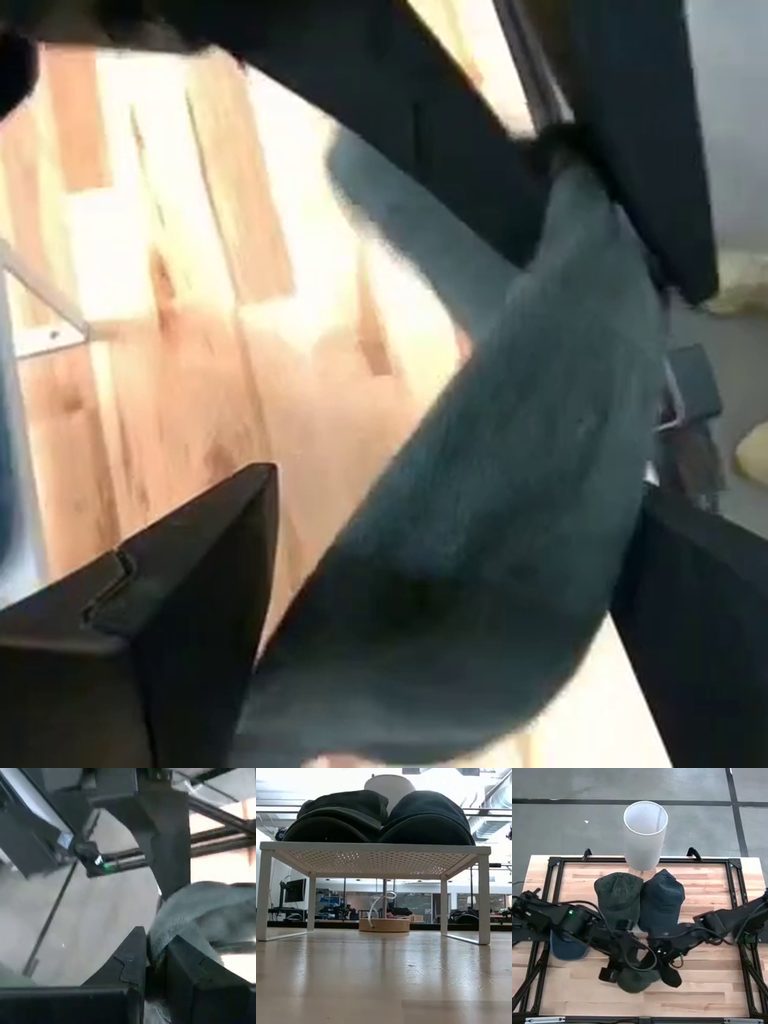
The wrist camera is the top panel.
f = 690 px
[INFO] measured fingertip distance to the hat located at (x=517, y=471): 3.4 cm
